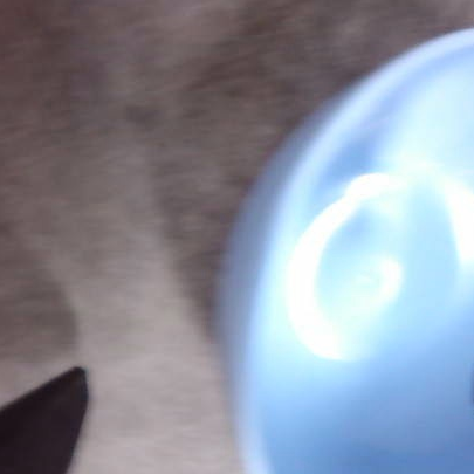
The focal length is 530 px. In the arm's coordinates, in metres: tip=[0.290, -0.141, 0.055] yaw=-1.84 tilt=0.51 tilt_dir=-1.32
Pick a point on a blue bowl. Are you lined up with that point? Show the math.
Blue bowl: pixel (452, 220)
Spot straight below the gripper: (265, 361)
Offset right in the picture ≈ 0.072 m
Offset up in the picture ≈ 0.032 m
Picture right, in the arm's axes = (cos(yaw), sin(yaw)) = (cos(-1.84), sin(-1.84)) = (-0.266, -0.964)
Picture up, in the arm's axes = (-sin(yaw), cos(yaw)) = (0.964, -0.266)
Move = offset right * picture right + offset up * picture up = 0.072 * (-0.266, -0.964) + 0.032 * (0.964, -0.266) = (0.012, -0.078) m
Goal = tip + move = (0.290, -0.141) + (0.012, -0.078) = (0.302, -0.219) m
Length of the move = sqrt(0.012^2 + (-0.078)^2) = 0.079 m
Lined up (within 0.02 m)? 0.079 >= 0.02, so no
